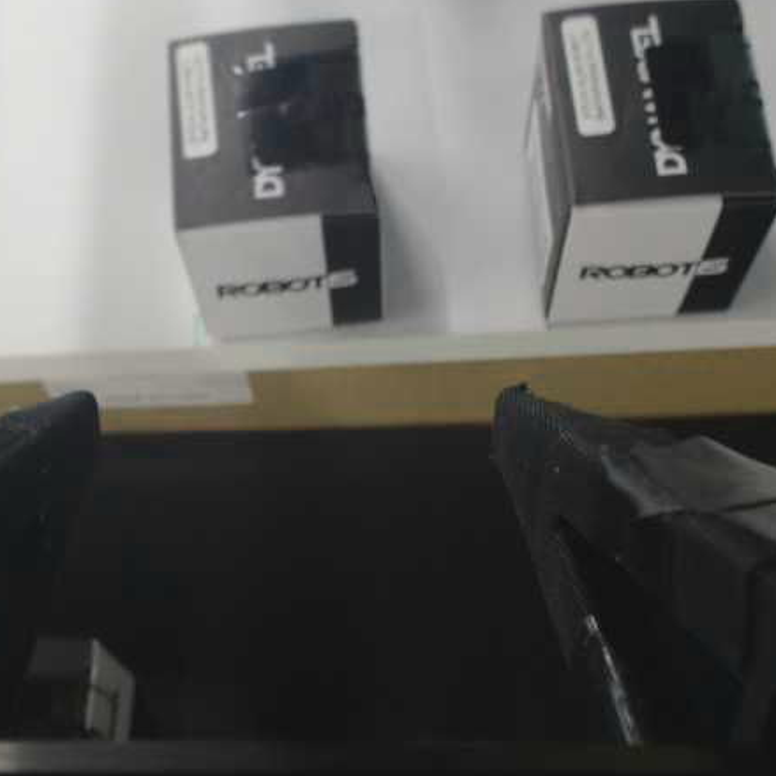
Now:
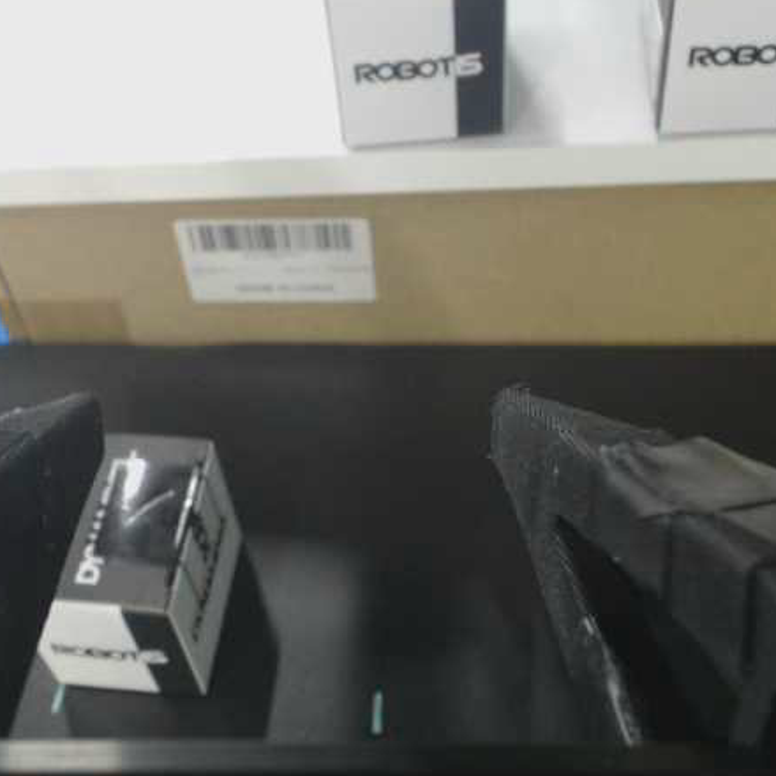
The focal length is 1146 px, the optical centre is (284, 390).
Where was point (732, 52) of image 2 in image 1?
[627, 269]
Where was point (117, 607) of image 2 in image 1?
out of view
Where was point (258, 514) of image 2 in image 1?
[151, 653]
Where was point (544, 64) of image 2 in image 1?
[423, 213]
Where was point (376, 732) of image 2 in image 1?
out of view
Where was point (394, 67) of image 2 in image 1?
[260, 286]
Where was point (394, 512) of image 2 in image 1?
[288, 643]
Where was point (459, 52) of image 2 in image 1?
[331, 271]
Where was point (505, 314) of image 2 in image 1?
[390, 407]
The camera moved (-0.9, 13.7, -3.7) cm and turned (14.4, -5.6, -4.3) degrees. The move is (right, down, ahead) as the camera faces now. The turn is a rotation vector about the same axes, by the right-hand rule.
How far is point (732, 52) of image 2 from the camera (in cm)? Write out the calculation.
Same point in image 1: (627, 269)
Lens distortion: small
With the camera's turn undone = (627, 269) rotated by (-14.4, 5.6, 4.3) degrees = (754, 591)
Parallax in y = 591 - 52 = 539 px
Pixels from centre = 591 - 390 = 201 px
Depth = (focal length * move down - pixels from centre * move ahead) / parallax = (1146 * 13.7 - 201 * (-3.7)) / 539 = (15700.2 - (-743.7)) / 539 = 16443.9 / 539 = 30.5 cm
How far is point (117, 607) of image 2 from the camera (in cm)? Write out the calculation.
Same point in image 1: out of view, so can't triangulate
Depth by eye: about 31.6 cm
